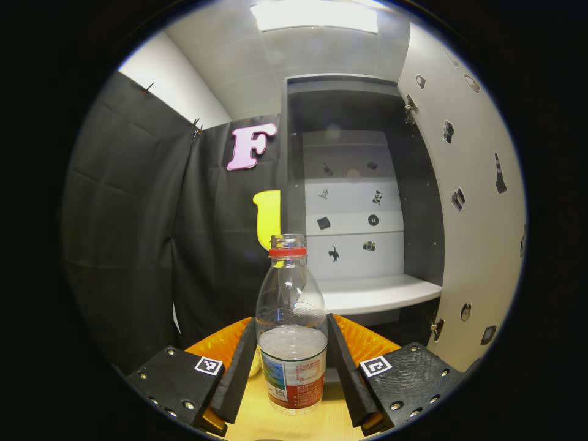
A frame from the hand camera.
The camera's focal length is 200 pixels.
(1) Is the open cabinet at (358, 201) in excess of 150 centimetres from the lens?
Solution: no
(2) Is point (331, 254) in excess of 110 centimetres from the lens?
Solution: no
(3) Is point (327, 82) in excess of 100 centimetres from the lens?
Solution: no
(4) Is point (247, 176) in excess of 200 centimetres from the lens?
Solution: no
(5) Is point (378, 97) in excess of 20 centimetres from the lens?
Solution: yes
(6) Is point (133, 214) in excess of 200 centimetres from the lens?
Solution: no
